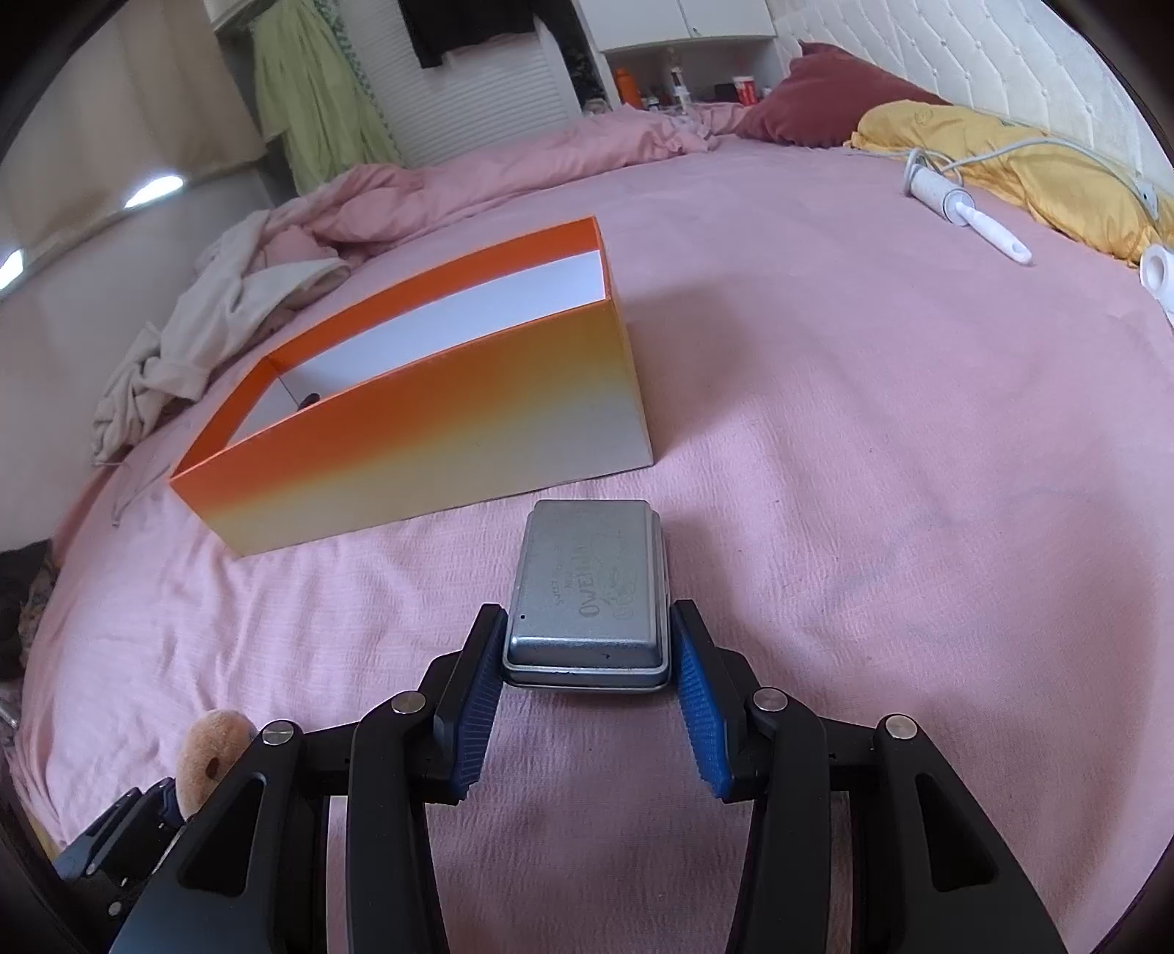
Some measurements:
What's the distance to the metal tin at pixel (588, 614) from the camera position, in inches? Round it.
Close to 4 in.
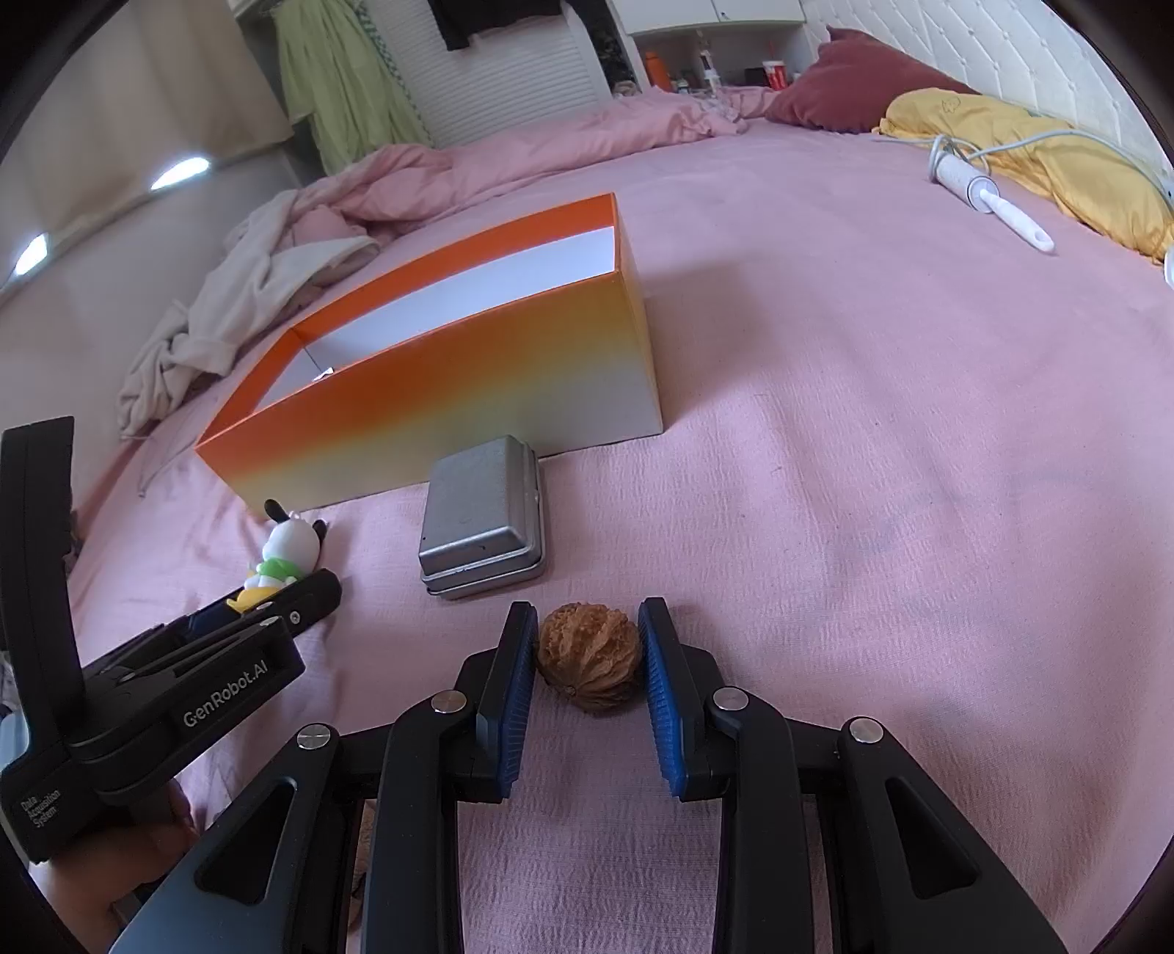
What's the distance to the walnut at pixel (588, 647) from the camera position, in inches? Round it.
Close to 4 in.
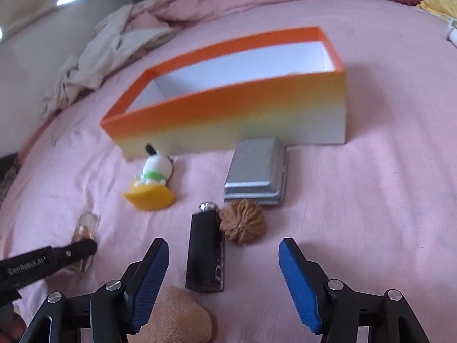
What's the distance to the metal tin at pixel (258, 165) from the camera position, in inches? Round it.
Close to 6 in.
